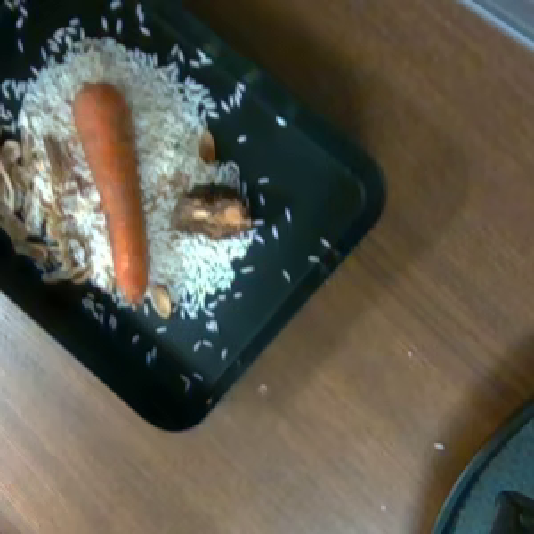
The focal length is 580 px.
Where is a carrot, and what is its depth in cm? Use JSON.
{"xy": [100, 109], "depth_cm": 31.8}
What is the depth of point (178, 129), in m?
0.33
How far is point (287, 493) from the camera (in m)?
0.36
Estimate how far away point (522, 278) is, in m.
0.31
